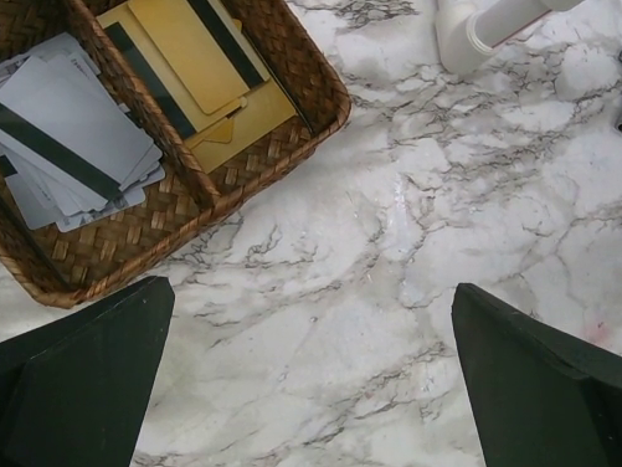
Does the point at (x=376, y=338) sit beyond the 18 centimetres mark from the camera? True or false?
True.
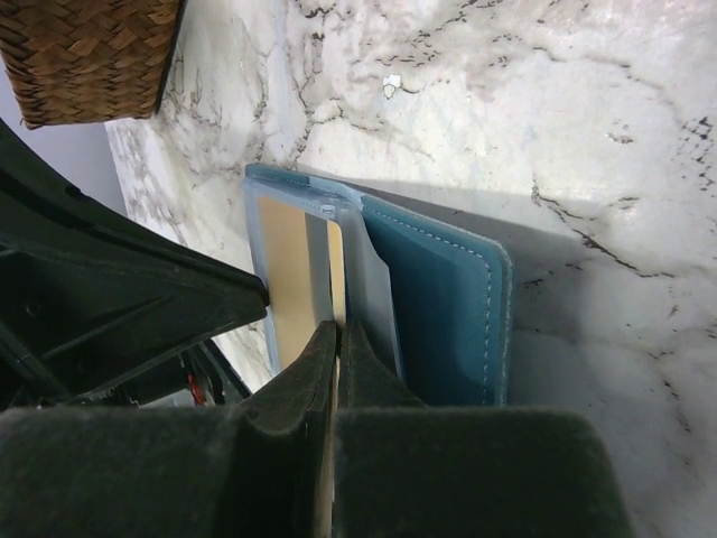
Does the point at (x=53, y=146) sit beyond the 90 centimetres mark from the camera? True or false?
False.
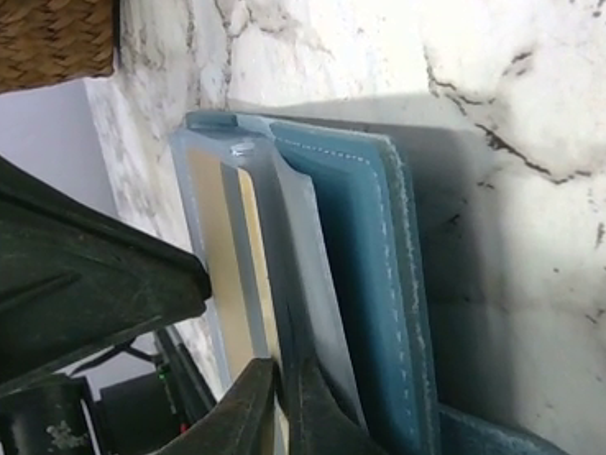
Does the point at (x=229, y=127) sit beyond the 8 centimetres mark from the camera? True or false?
True.
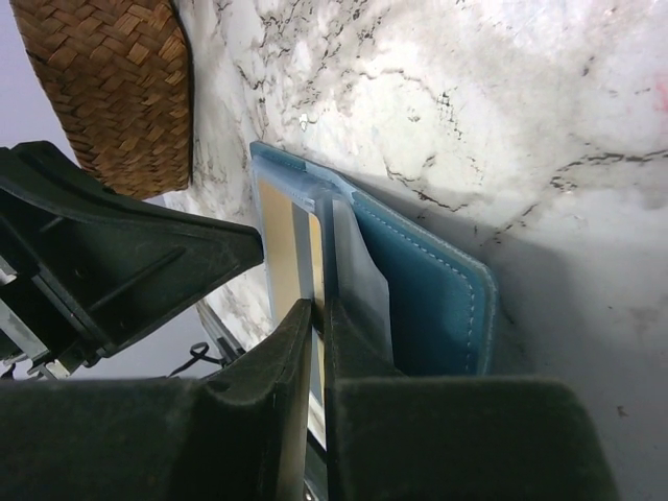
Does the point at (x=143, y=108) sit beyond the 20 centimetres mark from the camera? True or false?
True.
